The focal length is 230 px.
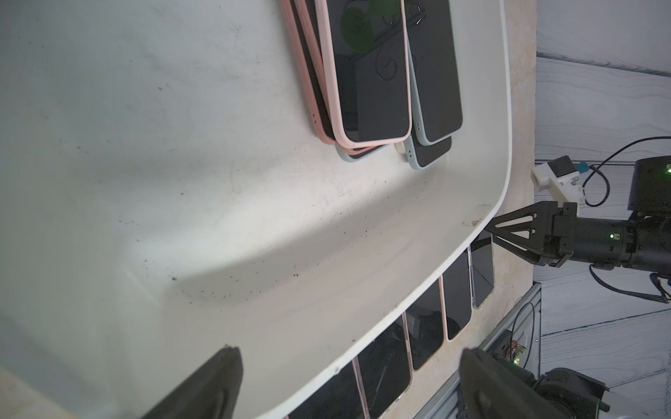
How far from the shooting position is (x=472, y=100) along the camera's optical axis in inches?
10.03

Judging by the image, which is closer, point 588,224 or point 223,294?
point 223,294

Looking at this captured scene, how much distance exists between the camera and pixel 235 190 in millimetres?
162

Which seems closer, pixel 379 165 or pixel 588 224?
pixel 379 165

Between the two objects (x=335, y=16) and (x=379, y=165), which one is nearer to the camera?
(x=335, y=16)

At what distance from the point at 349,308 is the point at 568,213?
319mm

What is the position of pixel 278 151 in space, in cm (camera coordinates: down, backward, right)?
(-5.0, -17.7, -4.9)

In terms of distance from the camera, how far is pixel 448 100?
245 millimetres

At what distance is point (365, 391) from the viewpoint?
0.245 metres

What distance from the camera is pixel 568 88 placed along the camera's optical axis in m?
0.491

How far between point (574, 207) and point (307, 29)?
36.2 cm

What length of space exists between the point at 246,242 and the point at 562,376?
18.55 inches

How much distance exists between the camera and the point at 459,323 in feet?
1.187

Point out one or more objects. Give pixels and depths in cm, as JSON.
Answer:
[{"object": "white storage box", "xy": [181, 181], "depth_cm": 14.3}, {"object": "pink-cased phone", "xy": [373, 90], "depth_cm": 17.8}]

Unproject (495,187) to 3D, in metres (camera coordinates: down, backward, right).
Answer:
(-0.034, -0.243, 0.157)

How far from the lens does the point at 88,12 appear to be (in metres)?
0.115

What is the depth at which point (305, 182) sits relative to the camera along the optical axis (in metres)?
0.193

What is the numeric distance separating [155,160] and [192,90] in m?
0.045
